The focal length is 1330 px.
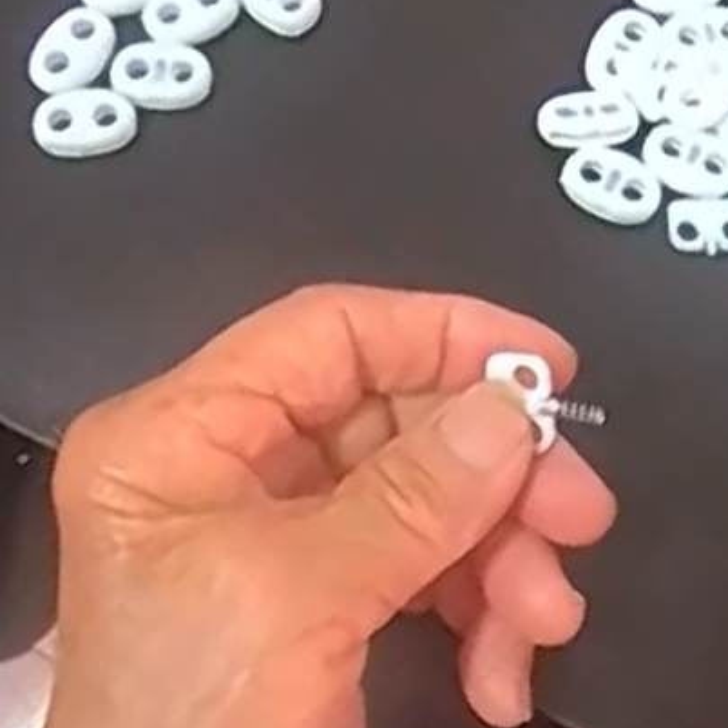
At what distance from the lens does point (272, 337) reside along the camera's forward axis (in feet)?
0.738

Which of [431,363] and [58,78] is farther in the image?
[58,78]

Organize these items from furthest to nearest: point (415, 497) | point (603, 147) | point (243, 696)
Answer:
point (603, 147)
point (415, 497)
point (243, 696)

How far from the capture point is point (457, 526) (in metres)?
0.222

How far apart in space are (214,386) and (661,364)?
4.52 inches

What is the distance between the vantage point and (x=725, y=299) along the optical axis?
0.951 ft

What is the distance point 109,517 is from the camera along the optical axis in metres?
0.209

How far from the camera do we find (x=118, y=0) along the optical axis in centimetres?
31.1

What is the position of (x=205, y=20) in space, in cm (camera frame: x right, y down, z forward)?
(-3.7, -8.0, 30.9)

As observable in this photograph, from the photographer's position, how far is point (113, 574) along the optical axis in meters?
0.208

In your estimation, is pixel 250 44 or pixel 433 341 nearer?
pixel 433 341

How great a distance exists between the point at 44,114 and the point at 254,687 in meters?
0.155

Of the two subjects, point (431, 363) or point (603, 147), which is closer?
point (431, 363)

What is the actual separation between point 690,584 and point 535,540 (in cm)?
5.8

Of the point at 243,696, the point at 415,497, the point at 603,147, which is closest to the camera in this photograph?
the point at 243,696

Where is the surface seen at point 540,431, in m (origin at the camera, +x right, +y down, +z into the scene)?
(0.031, 0.012, 0.234)

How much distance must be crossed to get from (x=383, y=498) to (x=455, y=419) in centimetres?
2.2

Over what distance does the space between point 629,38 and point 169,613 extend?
6.90 inches

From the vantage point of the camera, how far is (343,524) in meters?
0.213

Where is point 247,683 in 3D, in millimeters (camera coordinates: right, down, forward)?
(-17, 47, 200)

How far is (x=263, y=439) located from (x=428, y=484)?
28 millimetres

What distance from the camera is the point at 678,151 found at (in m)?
0.295

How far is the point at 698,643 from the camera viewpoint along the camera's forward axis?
0.915 feet
